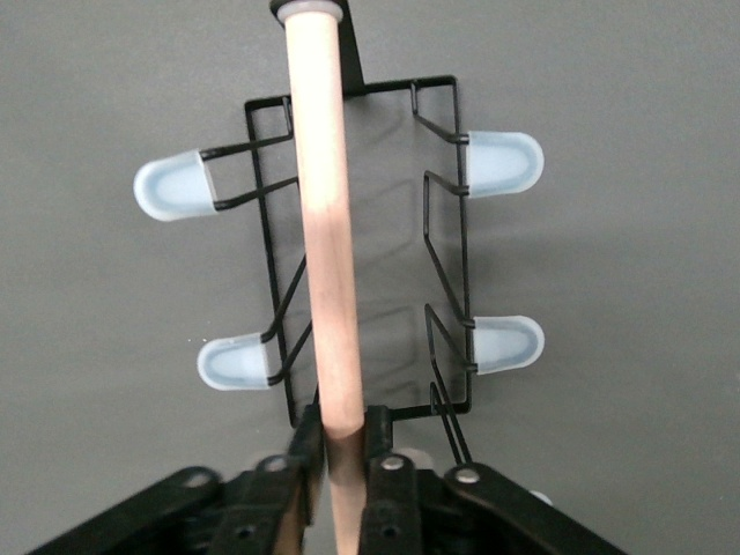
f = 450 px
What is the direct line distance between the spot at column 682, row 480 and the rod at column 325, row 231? 37 centimeters
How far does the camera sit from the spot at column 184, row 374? 32 centimeters
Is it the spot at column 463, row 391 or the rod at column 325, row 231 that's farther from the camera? The spot at column 463, row 391
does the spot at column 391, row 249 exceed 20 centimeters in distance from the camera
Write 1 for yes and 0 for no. 1
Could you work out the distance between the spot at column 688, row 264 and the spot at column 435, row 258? 17 centimeters
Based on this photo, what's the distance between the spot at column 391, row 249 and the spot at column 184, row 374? 17 centimeters
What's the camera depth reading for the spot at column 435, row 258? 30 centimeters
